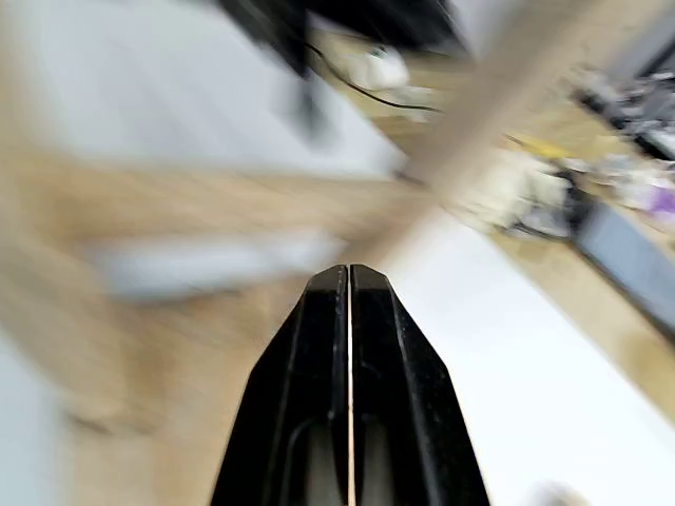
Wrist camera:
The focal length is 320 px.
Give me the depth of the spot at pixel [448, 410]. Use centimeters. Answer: 6 centimeters
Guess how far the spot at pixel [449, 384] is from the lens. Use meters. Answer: 0.06 meters
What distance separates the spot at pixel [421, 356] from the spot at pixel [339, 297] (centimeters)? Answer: 2 centimeters
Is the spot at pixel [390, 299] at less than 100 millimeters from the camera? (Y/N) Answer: Y
